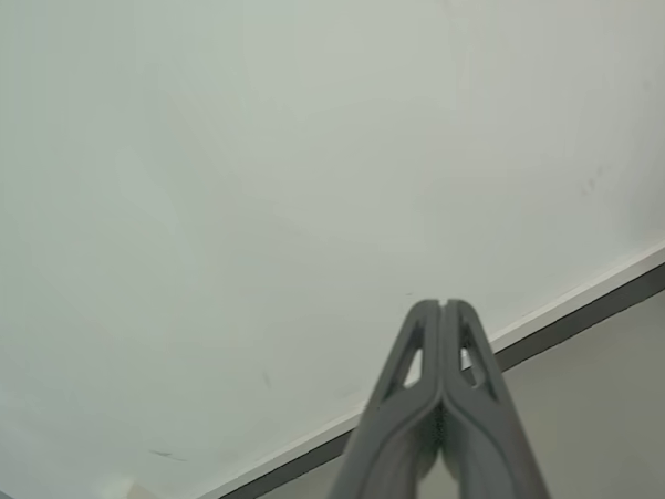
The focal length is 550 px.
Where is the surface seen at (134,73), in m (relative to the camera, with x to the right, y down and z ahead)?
(-0.218, -0.197, 0.674)

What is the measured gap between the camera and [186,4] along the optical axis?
2.054ft

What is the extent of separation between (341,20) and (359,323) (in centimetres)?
40.9

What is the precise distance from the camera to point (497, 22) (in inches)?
22.50

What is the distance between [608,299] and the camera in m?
0.71

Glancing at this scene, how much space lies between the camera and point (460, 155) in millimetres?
652

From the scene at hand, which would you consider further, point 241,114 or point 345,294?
point 345,294

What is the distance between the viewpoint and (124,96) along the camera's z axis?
2.262 ft

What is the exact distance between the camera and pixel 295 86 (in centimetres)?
64.8

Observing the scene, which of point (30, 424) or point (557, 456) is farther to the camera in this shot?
point (30, 424)

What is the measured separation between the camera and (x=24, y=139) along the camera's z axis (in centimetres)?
74.1

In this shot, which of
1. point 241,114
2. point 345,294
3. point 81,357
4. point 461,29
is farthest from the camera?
point 81,357

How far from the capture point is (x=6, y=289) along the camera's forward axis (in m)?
0.87

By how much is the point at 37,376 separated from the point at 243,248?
444mm

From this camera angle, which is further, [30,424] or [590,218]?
[30,424]

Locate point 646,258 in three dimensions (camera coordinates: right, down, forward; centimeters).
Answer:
(42.2, 1.0, 66.8)

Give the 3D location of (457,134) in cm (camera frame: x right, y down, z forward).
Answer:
(14.7, -13.8, 63.9)

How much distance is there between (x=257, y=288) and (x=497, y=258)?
34.0cm

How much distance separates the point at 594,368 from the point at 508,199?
0.884 feet

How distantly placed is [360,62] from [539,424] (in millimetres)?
515

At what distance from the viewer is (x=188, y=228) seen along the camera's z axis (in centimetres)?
76.5

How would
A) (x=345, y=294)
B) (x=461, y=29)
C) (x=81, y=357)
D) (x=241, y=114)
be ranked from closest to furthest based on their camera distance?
(x=461, y=29) → (x=241, y=114) → (x=345, y=294) → (x=81, y=357)

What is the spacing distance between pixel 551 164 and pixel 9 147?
26.12 inches
